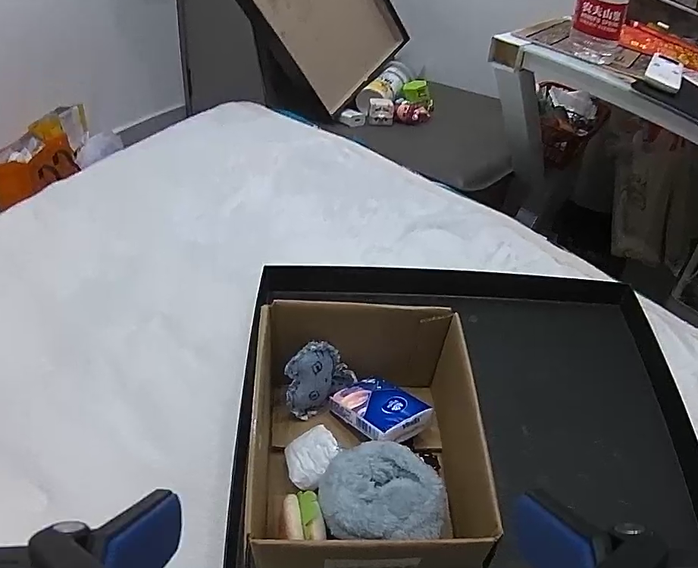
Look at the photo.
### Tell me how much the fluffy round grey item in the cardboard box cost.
Can't tell from the photo.

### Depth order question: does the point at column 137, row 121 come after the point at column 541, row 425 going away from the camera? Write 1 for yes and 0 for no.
1

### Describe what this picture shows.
An open cardboard box holding a fluffy grey item, a blue tissue-style packet and other small things sits in a black tray on a white-covered surface, with gripper fingers at the bottom edge and a chair and a cluttered table behind.

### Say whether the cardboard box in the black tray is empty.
No, there are several items inside it.

